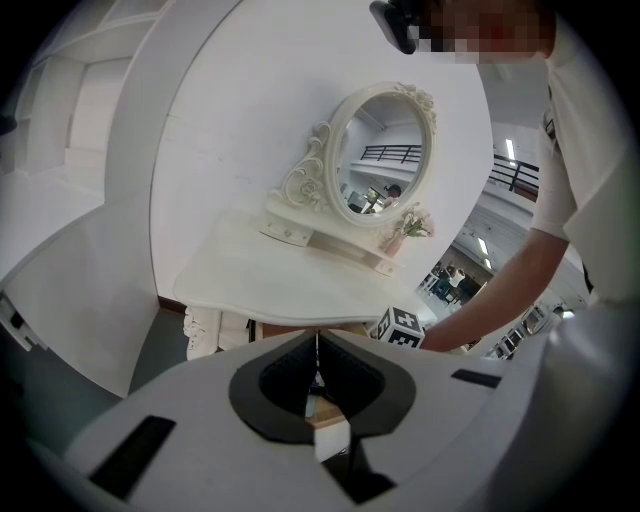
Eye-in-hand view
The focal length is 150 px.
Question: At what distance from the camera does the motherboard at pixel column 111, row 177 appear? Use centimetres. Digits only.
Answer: No motherboard in view.

Question: how far away is point column 240, row 276 from the camera in this shot
Use centimetres. Digits only.
Answer: 29.0

Question: I need to know if point column 257, row 202 is closer than 42 cm to the camera. Reply YES or NO.
Answer: NO.

